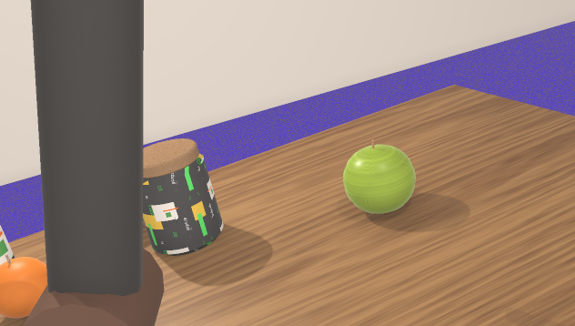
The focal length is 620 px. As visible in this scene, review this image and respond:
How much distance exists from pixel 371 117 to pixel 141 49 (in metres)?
0.687

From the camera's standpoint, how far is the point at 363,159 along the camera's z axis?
67.5cm

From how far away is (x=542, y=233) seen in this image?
59.3 centimetres

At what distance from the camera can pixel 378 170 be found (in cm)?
66.2

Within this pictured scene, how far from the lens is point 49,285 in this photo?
0.404 meters

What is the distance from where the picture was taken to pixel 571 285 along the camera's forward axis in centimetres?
51.3

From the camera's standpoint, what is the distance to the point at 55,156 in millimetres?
362

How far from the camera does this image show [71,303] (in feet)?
1.251

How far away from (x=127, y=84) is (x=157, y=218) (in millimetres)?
360

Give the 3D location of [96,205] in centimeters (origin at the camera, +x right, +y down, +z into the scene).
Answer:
(-11.3, 2.5, 37.3)

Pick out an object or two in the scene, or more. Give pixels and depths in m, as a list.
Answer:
- jar [178, 198]: 0.690 m

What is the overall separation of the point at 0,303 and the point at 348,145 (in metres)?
0.503

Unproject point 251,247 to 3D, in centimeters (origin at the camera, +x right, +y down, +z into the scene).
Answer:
(-4.0, 9.5, 70.0)

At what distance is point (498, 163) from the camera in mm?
755

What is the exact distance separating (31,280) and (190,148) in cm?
21.2
